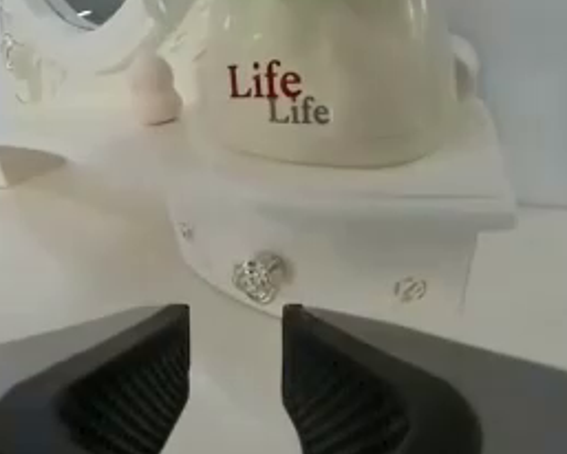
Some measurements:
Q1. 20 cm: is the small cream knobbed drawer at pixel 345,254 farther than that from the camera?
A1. no

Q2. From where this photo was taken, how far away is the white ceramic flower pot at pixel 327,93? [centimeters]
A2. The camera is 11.2 cm from the white ceramic flower pot at pixel 327,93.

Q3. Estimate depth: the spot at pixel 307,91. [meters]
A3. Around 0.114 m.

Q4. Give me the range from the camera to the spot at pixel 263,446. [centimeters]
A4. 13.5 cm from the camera.

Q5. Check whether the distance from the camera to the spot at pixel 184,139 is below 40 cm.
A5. yes

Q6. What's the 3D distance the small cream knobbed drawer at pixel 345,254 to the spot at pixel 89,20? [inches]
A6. Somewhere around 16.7 in.

